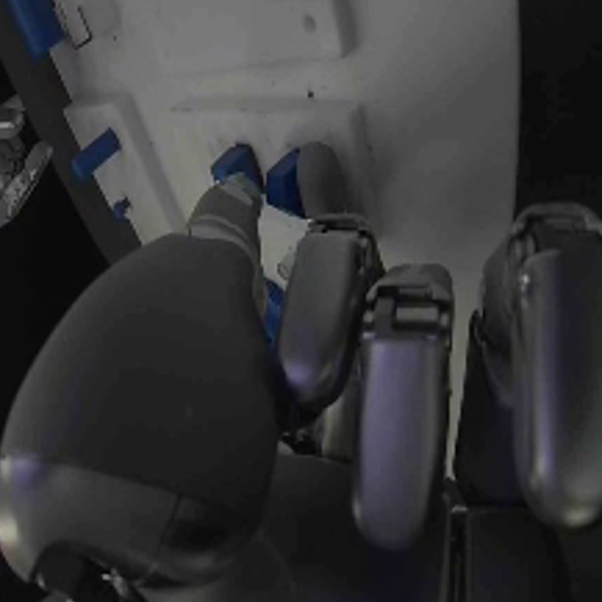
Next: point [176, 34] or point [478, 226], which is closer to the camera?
Point [478, 226].
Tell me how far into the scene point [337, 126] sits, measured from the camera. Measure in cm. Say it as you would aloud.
Thirteen centimetres.
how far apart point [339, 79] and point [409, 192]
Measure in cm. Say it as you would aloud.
Four centimetres.
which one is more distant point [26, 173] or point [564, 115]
Point [26, 173].
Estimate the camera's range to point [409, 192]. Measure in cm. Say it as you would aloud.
Fourteen centimetres.
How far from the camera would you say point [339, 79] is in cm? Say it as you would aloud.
Thirteen centimetres.
